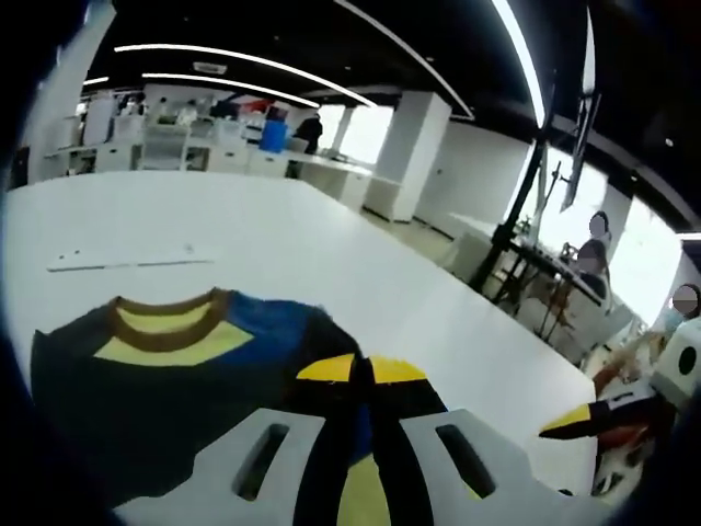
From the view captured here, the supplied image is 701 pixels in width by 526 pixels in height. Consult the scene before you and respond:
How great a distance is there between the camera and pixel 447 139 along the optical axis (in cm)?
446.9

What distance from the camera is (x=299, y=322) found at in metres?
0.217

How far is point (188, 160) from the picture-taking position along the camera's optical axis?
4.974ft

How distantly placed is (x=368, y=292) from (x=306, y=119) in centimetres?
472.5

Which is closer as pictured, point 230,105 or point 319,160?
point 319,160

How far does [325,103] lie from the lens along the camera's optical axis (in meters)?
5.519

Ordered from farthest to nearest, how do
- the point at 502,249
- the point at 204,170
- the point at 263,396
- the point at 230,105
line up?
the point at 230,105
the point at 204,170
the point at 502,249
the point at 263,396

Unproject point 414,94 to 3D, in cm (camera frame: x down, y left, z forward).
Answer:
(-317.0, -105.6, 365.4)

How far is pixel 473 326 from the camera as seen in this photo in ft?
1.057

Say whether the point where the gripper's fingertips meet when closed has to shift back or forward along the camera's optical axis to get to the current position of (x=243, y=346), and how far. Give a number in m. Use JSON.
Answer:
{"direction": "forward", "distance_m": 0.042}

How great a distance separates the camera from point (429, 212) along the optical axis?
4.881 meters

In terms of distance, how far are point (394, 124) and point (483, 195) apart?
225.5 cm

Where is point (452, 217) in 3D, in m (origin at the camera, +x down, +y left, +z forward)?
(-0.345, -0.803, 1.893)

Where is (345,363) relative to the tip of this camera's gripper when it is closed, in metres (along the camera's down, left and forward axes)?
(-0.002, 0.004, -0.026)

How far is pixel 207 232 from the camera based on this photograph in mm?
313

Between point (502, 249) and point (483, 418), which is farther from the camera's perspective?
point (502, 249)

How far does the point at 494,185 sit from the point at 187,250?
192.31 inches

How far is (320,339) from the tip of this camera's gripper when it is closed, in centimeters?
9.2

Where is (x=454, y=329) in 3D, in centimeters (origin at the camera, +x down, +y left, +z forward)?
(10.2, -13.2, 30.0)

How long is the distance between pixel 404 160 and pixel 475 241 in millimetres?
2637

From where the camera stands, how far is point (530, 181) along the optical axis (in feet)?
1.613

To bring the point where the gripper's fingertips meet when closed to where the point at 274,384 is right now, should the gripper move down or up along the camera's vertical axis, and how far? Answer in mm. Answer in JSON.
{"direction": "down", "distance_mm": 44}

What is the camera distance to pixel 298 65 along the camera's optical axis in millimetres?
3596

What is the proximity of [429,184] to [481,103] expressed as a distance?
218.6 cm

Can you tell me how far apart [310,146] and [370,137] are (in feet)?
5.578

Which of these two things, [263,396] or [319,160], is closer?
[263,396]

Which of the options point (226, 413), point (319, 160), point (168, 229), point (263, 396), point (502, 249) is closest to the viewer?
point (226, 413)
